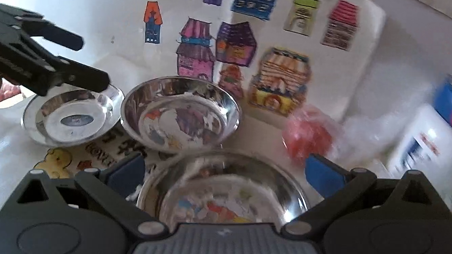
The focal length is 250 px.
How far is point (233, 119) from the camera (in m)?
0.346
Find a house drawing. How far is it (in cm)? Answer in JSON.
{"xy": [248, 28], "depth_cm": 34.6}
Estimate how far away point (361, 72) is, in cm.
29.3
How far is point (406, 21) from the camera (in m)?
0.236
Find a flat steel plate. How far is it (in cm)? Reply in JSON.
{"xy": [73, 118], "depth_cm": 32.3}
